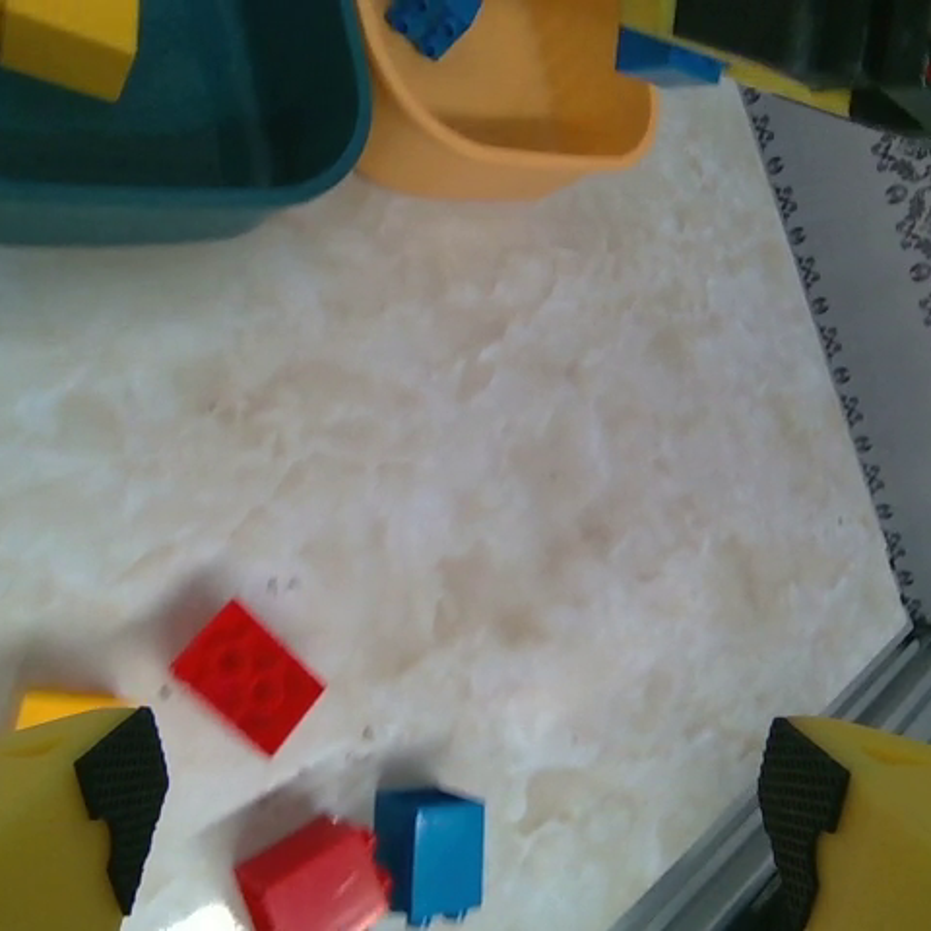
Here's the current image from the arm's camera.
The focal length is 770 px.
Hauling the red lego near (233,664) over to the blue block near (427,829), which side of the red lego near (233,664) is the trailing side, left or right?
Left
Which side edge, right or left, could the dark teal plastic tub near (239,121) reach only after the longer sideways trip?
Right
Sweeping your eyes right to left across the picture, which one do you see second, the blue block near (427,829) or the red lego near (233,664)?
The red lego
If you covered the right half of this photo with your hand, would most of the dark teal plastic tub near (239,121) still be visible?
Yes
